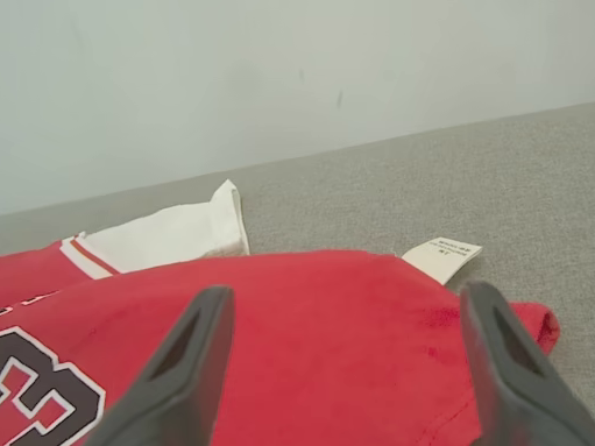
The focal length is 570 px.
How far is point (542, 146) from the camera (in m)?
0.38
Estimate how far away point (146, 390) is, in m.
0.08
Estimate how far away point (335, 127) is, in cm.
63.8
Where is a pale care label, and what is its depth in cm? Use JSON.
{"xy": [441, 255], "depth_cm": 27.9}
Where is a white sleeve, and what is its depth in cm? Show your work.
Pixel: (193, 232)
Endpoints: (82, 245), (241, 216)
Size in pixels = √((241 − 82)² + (245 − 216)²) = 162 px
Real size ≈ 11.6 cm
Depth = focal length × real size ÷ size in pixels = 570 × 11.6 ÷ 162 = 40.8 cm
